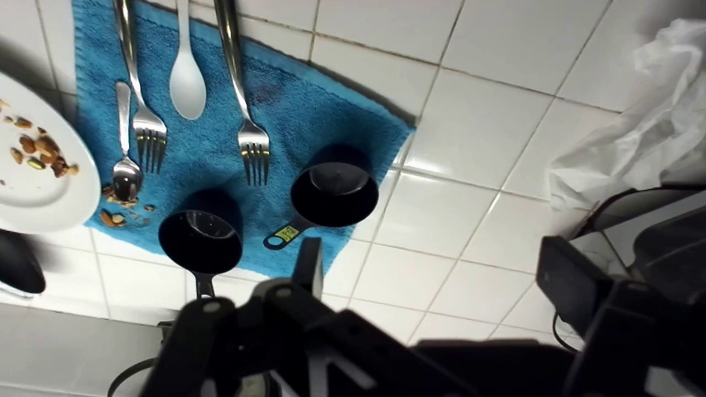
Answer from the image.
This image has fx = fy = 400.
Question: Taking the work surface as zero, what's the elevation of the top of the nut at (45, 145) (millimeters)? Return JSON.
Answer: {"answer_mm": 28}

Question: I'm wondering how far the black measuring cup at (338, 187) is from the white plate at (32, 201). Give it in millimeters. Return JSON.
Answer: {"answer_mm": 326}

